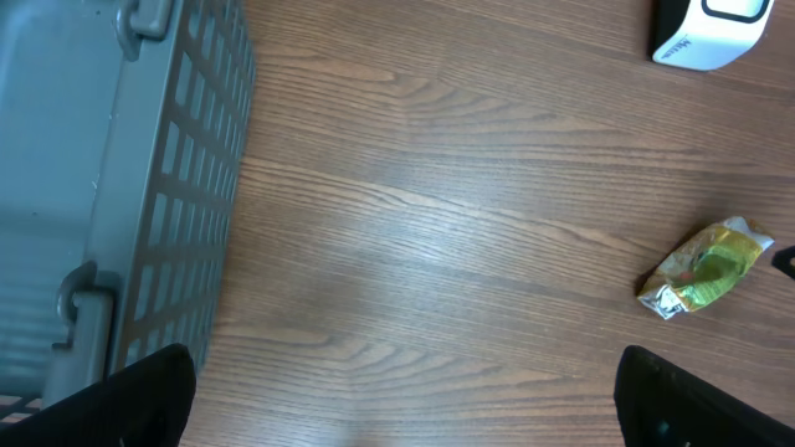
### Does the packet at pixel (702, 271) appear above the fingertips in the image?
yes

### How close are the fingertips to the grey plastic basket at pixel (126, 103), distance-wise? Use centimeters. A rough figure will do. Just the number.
16

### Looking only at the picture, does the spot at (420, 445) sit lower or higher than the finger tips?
lower

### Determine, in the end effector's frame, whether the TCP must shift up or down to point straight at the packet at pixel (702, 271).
down

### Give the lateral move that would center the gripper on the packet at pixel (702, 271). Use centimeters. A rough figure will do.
right by 31

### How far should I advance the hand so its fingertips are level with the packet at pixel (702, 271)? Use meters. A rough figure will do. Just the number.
0.28

